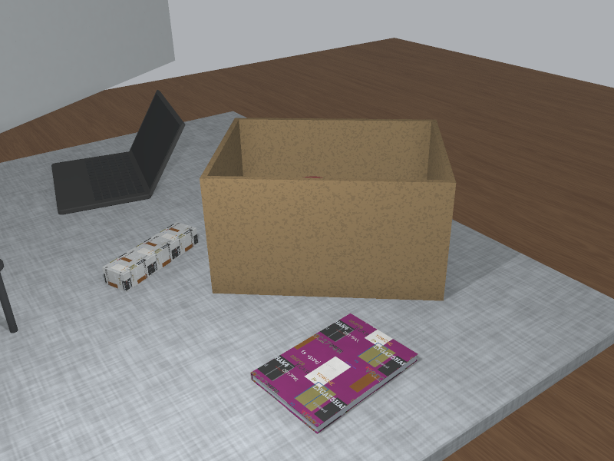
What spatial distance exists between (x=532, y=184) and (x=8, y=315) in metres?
3.036

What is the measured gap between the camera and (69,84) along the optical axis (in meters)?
4.905

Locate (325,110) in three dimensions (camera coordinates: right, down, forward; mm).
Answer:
(139, -923, 4682)

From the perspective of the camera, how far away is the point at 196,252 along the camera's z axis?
1.196 metres

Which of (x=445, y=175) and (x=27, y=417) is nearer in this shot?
(x=27, y=417)

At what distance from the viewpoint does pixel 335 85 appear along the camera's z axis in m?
5.279

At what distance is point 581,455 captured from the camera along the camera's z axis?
5.844ft

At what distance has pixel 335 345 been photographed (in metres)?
0.921

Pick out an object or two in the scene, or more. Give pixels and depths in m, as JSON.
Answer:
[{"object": "laptop", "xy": [120, 168], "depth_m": 1.542}, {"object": "book", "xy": [333, 371], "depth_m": 0.871}]

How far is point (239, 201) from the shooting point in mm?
980

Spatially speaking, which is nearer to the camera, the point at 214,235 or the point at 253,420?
the point at 253,420

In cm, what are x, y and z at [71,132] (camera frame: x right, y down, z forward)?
(-167.6, -69.7, 434.3)

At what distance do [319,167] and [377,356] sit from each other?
481 mm

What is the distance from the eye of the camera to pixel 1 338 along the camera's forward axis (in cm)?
97.2

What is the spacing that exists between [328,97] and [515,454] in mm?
3645

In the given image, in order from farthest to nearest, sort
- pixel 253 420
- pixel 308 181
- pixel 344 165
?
pixel 344 165, pixel 308 181, pixel 253 420

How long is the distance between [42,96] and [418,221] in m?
4.418

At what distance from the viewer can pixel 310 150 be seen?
4.057 ft
